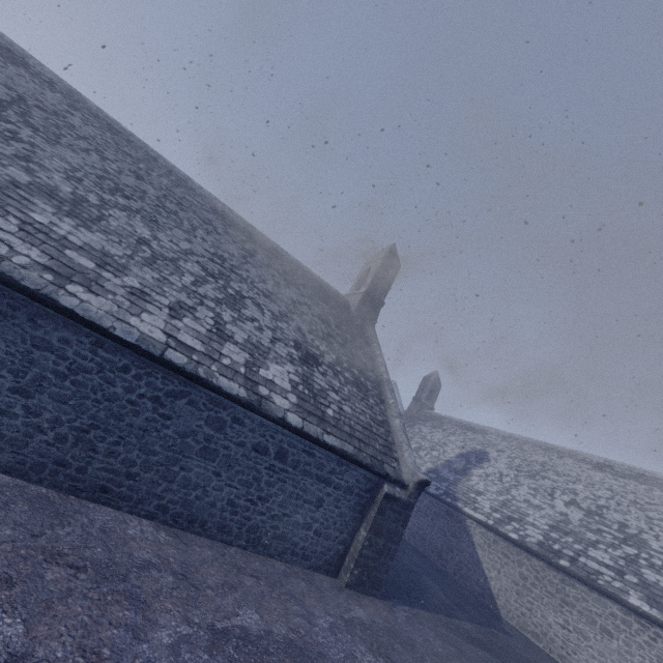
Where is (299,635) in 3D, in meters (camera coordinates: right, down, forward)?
(-0.53, 5.11, 5.57)

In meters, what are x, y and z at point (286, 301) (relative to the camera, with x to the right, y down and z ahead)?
(-1.59, -1.04, 11.70)

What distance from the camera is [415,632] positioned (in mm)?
7965

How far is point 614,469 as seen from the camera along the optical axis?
18078 mm

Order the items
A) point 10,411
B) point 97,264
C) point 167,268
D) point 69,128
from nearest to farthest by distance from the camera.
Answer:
1. point 10,411
2. point 97,264
3. point 167,268
4. point 69,128

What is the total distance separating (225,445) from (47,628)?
12.8 ft

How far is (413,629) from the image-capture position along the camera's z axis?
26.5 ft

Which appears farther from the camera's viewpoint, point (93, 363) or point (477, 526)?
point (477, 526)

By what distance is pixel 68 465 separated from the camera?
19.7 feet

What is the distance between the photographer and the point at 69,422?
19.8 ft

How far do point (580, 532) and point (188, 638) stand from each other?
647 inches

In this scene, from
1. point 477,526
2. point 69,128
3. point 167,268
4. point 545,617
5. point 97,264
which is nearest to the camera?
point 97,264

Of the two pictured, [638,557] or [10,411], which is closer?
[10,411]

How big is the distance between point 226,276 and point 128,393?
472 centimetres

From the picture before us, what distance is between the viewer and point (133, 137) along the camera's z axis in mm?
12078

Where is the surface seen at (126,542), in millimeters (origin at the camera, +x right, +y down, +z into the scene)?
(-3433, 3537, 5562)

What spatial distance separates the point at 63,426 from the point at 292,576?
223 inches

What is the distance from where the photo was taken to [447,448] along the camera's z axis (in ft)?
76.6

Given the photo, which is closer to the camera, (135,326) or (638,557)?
(135,326)

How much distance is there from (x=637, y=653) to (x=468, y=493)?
802cm

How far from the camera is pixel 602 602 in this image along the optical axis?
453 inches

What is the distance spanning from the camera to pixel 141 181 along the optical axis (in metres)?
10.4

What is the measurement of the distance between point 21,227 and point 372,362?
10.9 meters
